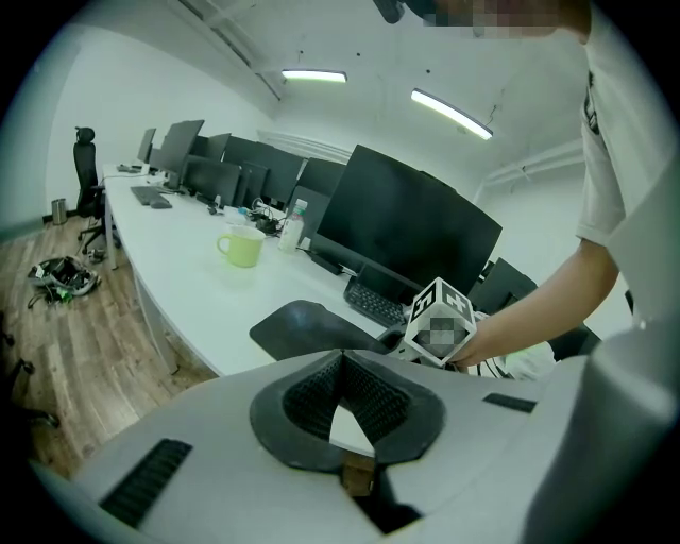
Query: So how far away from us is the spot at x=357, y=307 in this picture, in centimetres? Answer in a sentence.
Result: The spot at x=357, y=307 appears at a camera distance of 44 centimetres.
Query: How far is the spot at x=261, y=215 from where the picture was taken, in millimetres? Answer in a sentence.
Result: In camera coordinates, the spot at x=261, y=215 has a depth of 829 millimetres.
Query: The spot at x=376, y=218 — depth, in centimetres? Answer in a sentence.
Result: The spot at x=376, y=218 sits 45 centimetres from the camera.
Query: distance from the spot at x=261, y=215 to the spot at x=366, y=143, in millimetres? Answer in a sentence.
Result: Measured in 3D, the distance from the spot at x=261, y=215 to the spot at x=366, y=143 is 3140 millimetres.
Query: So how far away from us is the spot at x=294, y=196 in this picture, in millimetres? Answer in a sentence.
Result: The spot at x=294, y=196 has a depth from the camera of 655 millimetres.
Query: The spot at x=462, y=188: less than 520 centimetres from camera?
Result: yes
